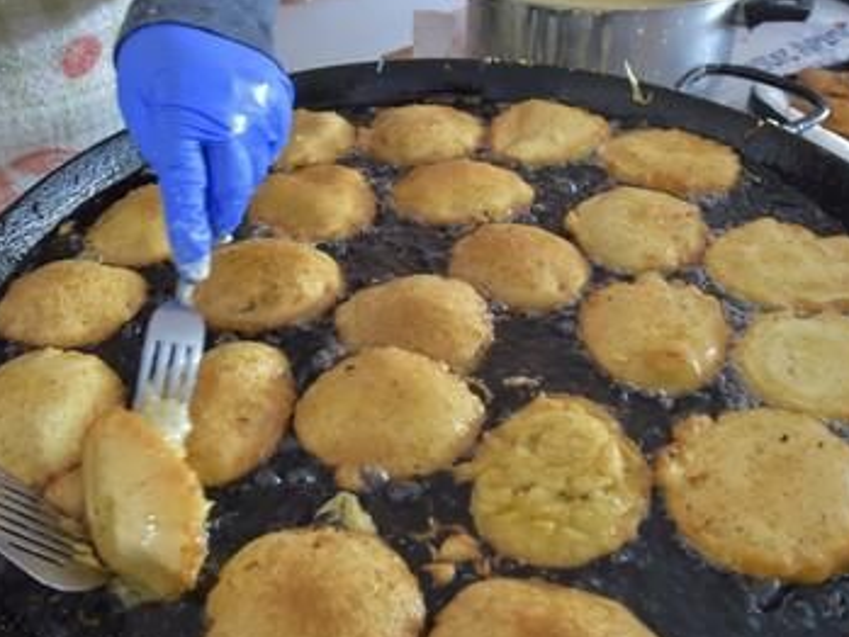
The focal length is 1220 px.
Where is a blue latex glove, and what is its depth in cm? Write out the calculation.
Location: (203, 127)
Edges: (188, 25), (205, 275)
Span in the image = √((205 − 188)² + (275 − 25)²) = 251 px
True span ≈ 14.6 cm
Distance = focal length × true span / span in the image = 1220 × 14.6 / 251 = 71.0 cm
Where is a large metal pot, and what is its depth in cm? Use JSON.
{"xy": [619, 35], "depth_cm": 89.4}
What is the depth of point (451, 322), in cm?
75.0
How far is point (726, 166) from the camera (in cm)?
86.1
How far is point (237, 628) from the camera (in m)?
0.61
